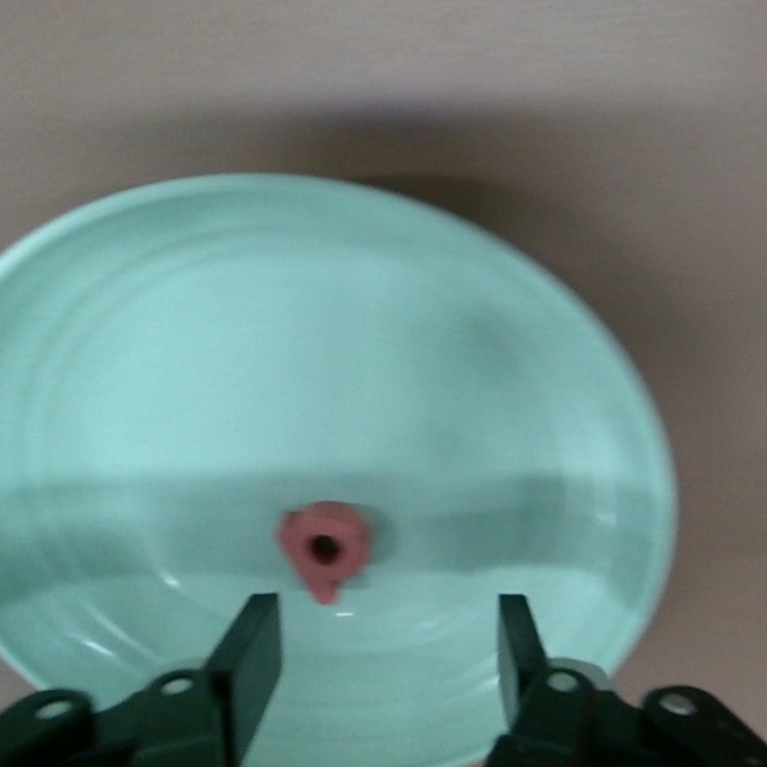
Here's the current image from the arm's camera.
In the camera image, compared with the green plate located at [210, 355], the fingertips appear lower.
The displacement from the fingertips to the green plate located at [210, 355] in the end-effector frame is 4.7 cm to the left, 7.1 cm up and 0.4 cm forward.
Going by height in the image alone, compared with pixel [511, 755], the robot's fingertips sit higher.
